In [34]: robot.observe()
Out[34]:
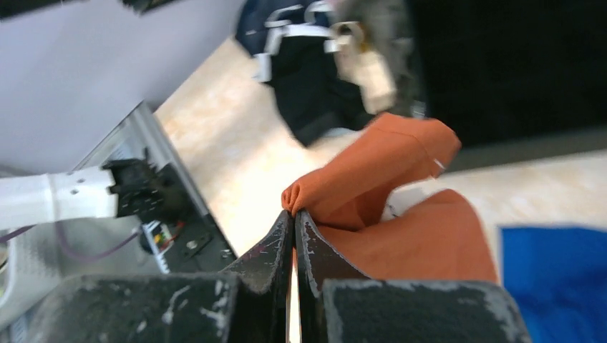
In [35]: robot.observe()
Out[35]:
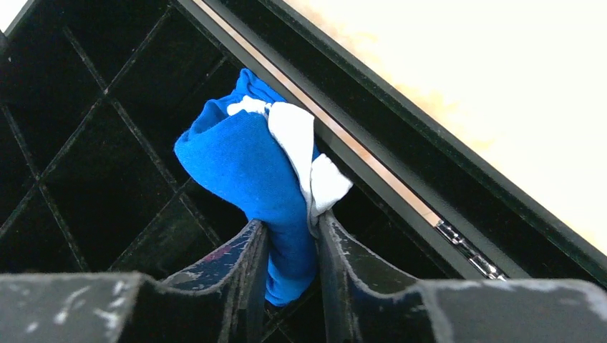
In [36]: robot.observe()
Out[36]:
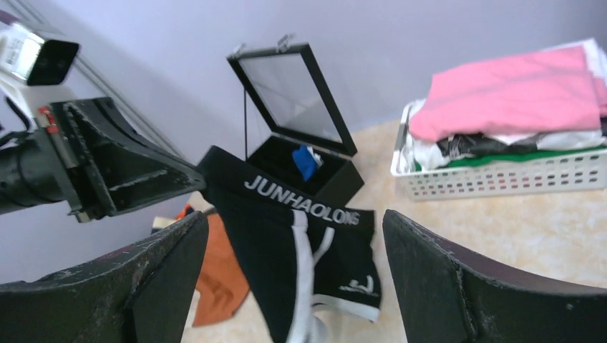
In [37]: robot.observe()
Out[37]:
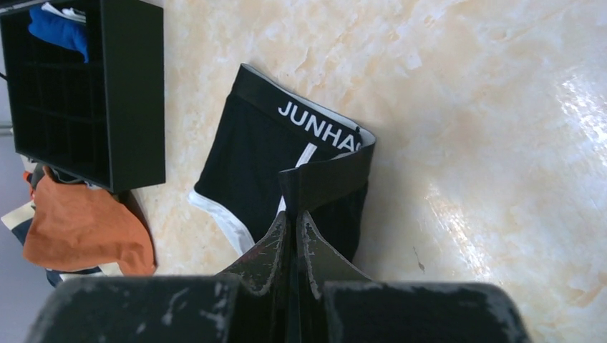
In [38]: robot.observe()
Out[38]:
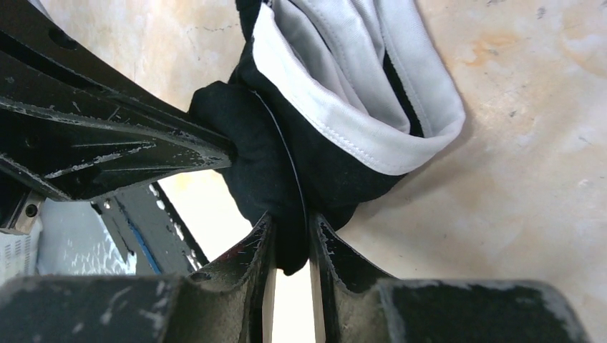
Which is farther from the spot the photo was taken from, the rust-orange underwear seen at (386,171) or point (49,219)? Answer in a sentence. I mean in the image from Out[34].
That would be point (49,219).
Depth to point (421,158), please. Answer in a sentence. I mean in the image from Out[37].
Its depth is about 10.1 inches.
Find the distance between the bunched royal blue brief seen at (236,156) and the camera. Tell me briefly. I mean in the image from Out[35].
Looks like 4.7 inches.
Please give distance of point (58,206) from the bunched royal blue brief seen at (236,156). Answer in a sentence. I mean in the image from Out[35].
The distance is about 6.2 inches.
